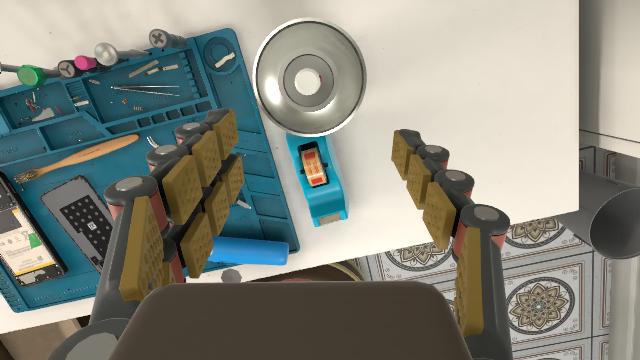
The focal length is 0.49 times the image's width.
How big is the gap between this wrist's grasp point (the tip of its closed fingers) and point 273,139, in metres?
0.252

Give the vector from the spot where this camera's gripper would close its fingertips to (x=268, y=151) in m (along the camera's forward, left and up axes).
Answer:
(0.241, 0.063, 0.025)

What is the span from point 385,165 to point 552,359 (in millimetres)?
1669

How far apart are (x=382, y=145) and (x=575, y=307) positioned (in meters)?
1.530

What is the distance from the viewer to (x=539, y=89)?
39.0 centimetres

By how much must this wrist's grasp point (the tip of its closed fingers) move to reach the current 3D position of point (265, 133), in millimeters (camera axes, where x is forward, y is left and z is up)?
(235, 66, 47)

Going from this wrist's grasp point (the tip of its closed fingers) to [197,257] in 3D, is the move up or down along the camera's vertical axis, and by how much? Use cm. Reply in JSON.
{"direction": "down", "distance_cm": 4.1}

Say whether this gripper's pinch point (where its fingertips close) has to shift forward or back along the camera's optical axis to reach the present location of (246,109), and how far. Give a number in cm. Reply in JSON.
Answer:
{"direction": "forward", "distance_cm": 22.8}

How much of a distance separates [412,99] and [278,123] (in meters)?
0.249

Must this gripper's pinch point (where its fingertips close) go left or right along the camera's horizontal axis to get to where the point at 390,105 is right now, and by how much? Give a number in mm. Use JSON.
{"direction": "right", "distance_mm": 88}

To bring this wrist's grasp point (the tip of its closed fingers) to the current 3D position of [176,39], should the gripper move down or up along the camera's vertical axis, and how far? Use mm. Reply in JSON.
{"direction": "up", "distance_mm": 124}

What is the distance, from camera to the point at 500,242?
10.4cm

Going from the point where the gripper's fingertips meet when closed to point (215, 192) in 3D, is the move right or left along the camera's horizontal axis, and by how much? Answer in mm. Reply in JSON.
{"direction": "left", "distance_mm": 45}

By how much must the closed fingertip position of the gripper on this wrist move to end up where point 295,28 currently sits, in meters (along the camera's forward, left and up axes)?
(0.009, 0.011, 0.071)

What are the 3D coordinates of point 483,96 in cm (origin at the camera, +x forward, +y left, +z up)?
(39.3, -19.8, 10.1)

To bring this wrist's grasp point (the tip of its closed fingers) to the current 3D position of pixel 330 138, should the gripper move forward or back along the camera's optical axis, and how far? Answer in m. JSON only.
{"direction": "forward", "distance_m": 0.234}

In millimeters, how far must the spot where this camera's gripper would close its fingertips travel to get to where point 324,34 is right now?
67

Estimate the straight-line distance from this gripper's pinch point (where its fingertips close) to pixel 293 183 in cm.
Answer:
26.3

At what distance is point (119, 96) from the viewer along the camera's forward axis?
1.286ft

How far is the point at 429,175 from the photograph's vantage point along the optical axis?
0.437 feet
